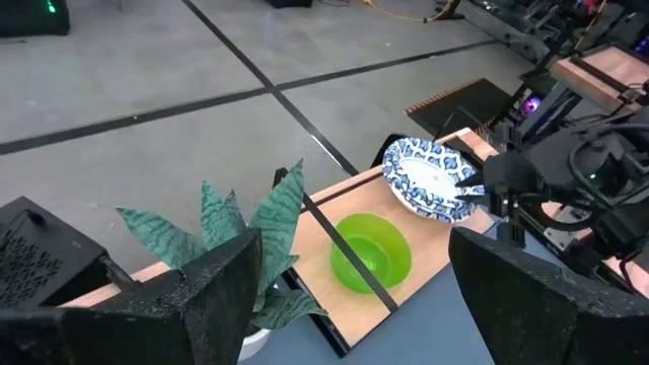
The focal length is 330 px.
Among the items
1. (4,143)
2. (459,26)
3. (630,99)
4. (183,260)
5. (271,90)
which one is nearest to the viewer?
(183,260)

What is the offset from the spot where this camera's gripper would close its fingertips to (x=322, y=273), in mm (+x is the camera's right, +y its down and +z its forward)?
(-17, 108, 370)

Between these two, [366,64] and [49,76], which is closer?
[49,76]

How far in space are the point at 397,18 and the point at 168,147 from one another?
154.04 inches

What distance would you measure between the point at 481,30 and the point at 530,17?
686 millimetres

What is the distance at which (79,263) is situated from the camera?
0.672m

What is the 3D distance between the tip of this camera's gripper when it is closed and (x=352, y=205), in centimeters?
47.9

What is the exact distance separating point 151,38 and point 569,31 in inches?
205.99

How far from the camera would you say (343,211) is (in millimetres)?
570

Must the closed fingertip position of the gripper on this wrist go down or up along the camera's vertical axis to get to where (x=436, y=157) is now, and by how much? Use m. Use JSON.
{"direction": "up", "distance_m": 0.084}

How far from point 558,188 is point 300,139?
1875 millimetres

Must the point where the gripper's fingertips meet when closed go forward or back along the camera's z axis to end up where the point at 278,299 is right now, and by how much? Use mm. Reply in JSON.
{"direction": "forward", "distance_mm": 219}

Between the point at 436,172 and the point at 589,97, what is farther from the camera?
the point at 589,97

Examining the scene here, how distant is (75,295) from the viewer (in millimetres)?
671

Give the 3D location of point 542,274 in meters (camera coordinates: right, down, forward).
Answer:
(0.047, 0.019, 0.071)

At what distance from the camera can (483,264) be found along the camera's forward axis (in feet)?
0.287

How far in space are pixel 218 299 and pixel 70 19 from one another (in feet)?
10.036

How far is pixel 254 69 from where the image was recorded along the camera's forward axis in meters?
2.570

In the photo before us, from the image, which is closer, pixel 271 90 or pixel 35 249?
pixel 35 249

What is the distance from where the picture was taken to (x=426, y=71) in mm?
3580

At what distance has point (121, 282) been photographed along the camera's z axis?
15.78 inches

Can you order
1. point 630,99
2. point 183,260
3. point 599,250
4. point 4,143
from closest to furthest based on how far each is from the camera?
point 183,260, point 599,250, point 4,143, point 630,99

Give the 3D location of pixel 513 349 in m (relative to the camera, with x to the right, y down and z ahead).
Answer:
(0.044, 0.038, 0.077)

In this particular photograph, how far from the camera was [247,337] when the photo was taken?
1.203 ft

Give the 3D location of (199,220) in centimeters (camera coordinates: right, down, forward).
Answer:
(-58.0, 15.4, 148.3)

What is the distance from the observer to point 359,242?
53.7 centimetres

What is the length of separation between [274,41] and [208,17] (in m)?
0.611
